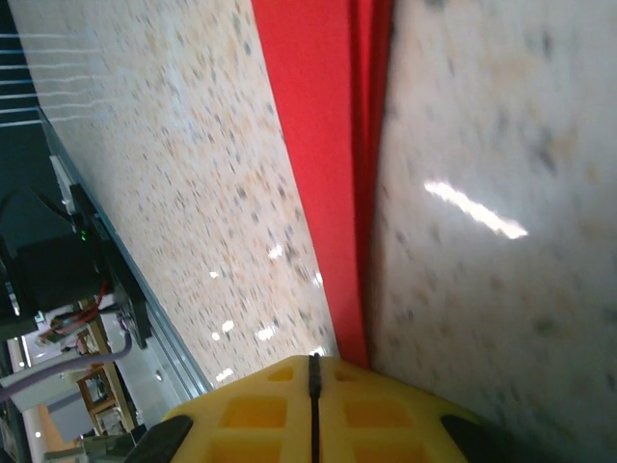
1. i need the depth for pixel <267, 213>
1) 0.144 metres
2) 0.098 metres
2
2. i need the depth for the paper seen at <323, 145>
1) 0.068 metres
2) 0.037 metres
3) 0.020 metres
4) 0.127 metres
1
3. i need the depth for pixel <287, 146>
1) 0.078 metres
2) 0.163 metres
3) 0.037 metres
1
4. i need the depth for pixel <93, 298>
1) 0.182 metres
2) 0.359 metres
2
5. i need the depth for pixel <304, 139>
1) 0.073 metres
2) 0.042 metres
1
